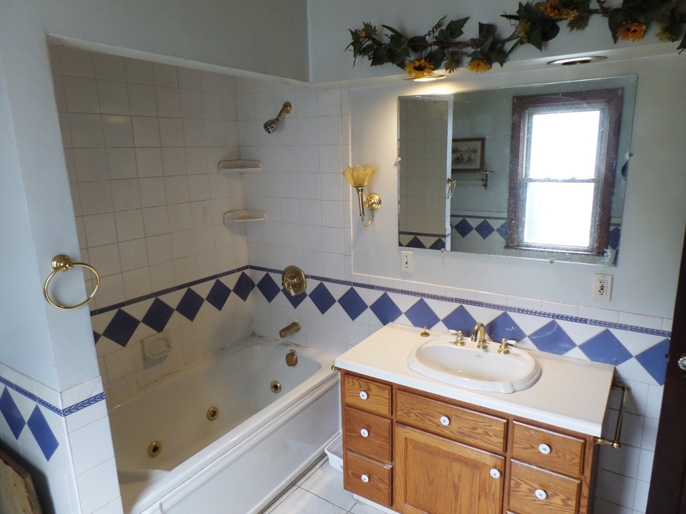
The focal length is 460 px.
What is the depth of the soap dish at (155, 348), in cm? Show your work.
Opposite edges: (142, 348), (172, 348)
True size ≈ 17.0 cm
Size in pixels = 172 - 142 = 30 px
Distance from the camera = focal length · true size / size in pixels = 460 · 17.0 / 30 = 260.7 cm
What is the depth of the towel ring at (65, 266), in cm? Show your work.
Opposite edges: (44, 282), (100, 282)
True size ≈ 16.1 cm
Size in pixels = 100 - 44 = 56 px
Distance from the camera = focal length · true size / size in pixels = 460 · 16.1 / 56 = 132.3 cm
